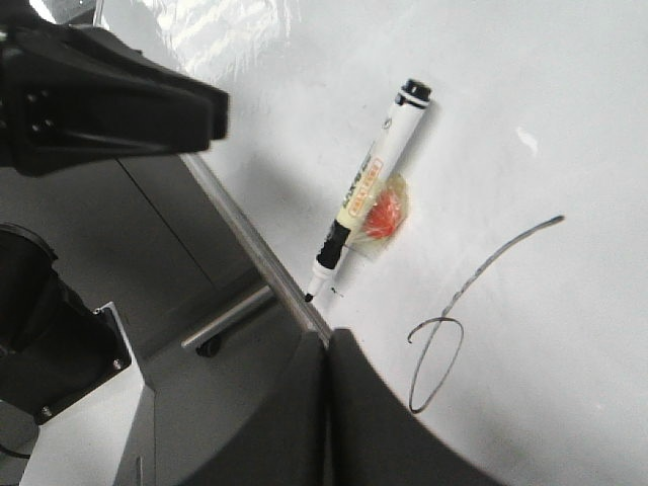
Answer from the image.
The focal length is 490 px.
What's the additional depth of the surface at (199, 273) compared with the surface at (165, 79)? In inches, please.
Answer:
44.0 inches
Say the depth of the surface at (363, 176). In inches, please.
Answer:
10.1 inches
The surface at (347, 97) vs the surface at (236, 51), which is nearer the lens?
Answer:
The surface at (347, 97)
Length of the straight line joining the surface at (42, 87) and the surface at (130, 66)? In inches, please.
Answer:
1.3 inches
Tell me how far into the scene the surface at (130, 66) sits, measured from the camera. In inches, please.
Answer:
7.6 inches
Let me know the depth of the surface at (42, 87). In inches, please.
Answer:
7.1 inches
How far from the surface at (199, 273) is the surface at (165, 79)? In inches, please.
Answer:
45.8 inches
